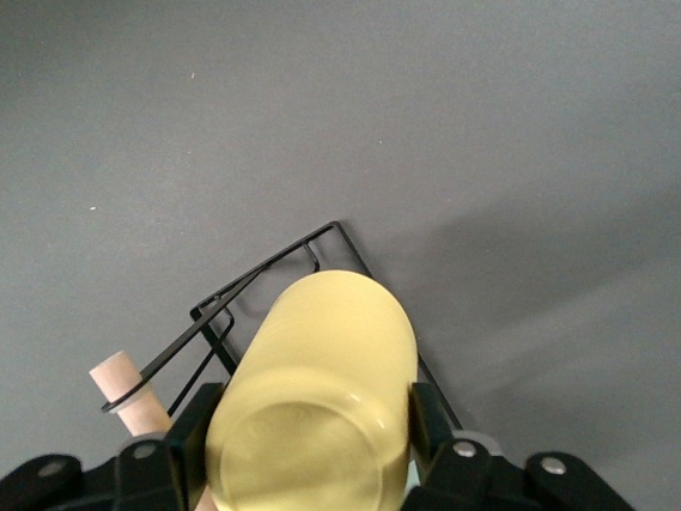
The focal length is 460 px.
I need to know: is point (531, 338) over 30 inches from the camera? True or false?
false
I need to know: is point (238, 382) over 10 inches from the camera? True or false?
false
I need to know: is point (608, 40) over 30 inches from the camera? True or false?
false
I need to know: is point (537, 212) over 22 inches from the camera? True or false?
false
